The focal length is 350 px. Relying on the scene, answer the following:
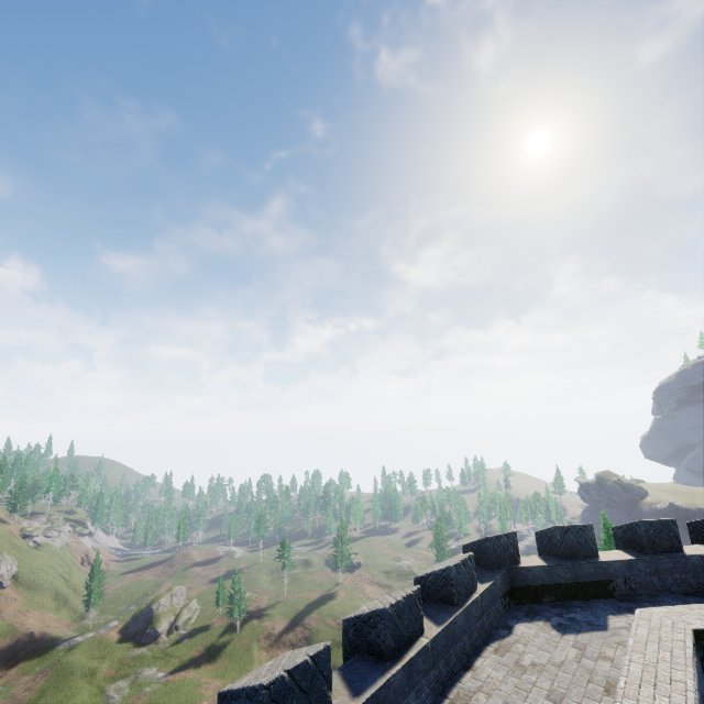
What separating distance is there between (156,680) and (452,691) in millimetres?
67790

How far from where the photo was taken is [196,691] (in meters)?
49.4

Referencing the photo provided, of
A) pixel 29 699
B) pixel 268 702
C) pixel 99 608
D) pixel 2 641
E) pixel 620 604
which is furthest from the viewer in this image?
pixel 99 608

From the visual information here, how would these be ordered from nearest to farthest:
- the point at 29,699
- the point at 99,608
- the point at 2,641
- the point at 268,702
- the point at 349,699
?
the point at 268,702 → the point at 349,699 → the point at 29,699 → the point at 2,641 → the point at 99,608

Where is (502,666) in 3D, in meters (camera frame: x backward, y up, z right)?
(-8.11, -7.24, 3.46)

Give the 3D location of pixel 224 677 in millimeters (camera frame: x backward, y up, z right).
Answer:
(-53969, -49837, -19479)

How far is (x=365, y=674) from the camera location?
6402 millimetres

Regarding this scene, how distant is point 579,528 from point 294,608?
257ft

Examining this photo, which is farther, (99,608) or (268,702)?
(99,608)

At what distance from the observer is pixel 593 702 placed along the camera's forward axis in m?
6.92

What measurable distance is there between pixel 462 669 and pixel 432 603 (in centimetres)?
135

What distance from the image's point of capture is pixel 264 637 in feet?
208

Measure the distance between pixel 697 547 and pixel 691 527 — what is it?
1.25 meters

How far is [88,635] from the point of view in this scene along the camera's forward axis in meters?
63.5

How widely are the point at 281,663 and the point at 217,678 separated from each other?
68371 mm

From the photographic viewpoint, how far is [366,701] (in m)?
5.80

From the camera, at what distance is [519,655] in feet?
27.9

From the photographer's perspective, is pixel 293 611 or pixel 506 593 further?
pixel 293 611

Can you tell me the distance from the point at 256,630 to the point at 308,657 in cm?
7680

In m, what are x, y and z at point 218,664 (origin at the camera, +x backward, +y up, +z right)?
(-56.66, -50.37, -21.51)

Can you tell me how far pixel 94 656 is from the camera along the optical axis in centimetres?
5719

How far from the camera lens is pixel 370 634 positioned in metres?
7.05

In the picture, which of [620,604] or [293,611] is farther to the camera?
[293,611]
